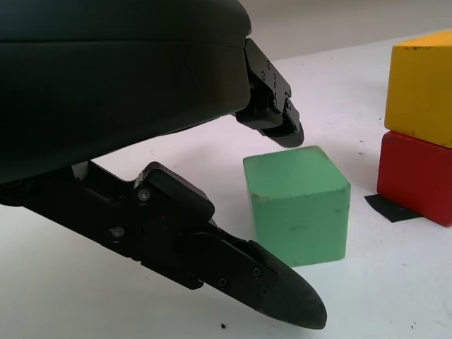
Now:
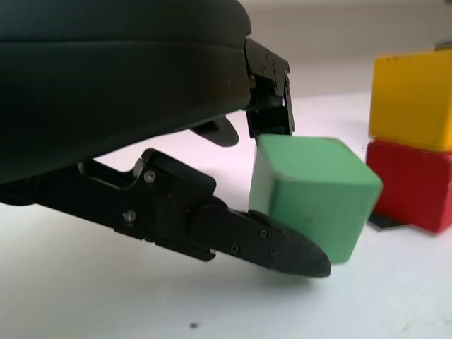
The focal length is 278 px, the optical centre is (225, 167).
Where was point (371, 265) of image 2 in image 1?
[382, 270]
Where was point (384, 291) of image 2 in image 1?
[392, 297]
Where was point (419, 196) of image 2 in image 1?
[435, 198]
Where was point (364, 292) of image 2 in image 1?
[372, 298]
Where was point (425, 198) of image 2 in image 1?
[442, 201]
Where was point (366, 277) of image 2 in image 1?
[376, 283]
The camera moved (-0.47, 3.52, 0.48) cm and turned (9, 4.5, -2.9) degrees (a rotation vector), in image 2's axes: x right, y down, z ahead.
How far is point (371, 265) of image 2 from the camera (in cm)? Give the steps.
In image 1: (382, 270)
Lens distortion: small
Without the rotation = (382, 270) rotated by (-9, -4.5, 2.9) degrees = (358, 325)
Parallax in y = 325 - 265 = 60 px
Pixels from centre = 325 - 167 = 158 px
Depth = (focal length * move down - pixels from centre * move ahead) / parallax = (278 * 3.52 - 158 * 0.48) / 60 = (978.56 - 75.84) / 60 = 902.72 / 60 = 15.0 cm
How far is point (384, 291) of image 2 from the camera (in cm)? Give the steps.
In image 1: (392, 297)
Lens distortion: small
Without the rotation = (392, 297) rotated by (-9, -4.5, 2.9) degrees = (369, 356)
Parallax in y = 356 - 291 = 65 px
Pixels from centre = 356 - 167 = 189 px
Depth = (focal length * move down - pixels from centre * move ahead) / parallax = (278 * 3.52 - 189 * 0.48) / 65 = (978.56 - 90.72) / 65 = 887.84 / 65 = 13.7 cm
